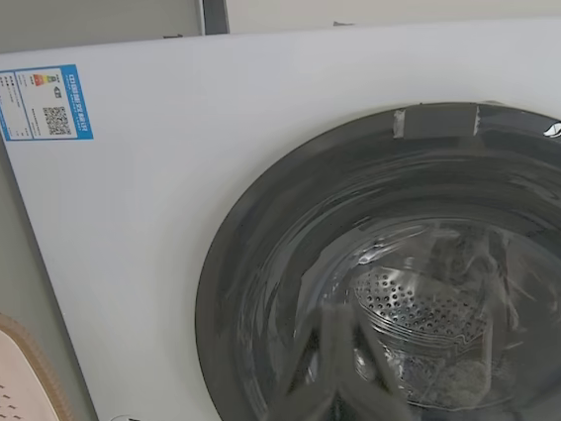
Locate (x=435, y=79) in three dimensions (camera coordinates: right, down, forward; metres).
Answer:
(0.119, -0.099, 0.376)

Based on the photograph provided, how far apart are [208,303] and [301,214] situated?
0.132 metres

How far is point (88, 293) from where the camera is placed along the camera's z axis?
554 millimetres

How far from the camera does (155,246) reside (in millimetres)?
503

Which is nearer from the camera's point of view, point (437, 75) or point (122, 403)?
point (437, 75)

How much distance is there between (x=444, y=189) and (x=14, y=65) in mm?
392

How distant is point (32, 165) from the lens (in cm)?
51.2

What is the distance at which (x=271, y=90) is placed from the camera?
16.46 inches

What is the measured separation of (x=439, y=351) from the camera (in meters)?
0.496

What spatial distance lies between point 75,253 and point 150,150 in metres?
0.156

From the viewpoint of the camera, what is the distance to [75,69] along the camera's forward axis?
46.2 cm

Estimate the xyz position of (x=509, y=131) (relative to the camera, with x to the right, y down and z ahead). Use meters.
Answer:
(0.170, -0.060, 0.355)

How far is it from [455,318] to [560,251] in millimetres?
139

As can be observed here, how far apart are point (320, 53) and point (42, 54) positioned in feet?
0.805

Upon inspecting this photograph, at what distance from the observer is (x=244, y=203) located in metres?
0.436

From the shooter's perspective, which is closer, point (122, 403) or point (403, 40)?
point (403, 40)

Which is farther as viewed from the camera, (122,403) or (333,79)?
(122,403)

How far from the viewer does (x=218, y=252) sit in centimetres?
45.6

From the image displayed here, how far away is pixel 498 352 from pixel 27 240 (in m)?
0.519

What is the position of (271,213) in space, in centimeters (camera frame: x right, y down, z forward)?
(-0.7, 0.3, 43.0)

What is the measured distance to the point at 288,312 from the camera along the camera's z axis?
1.556ft
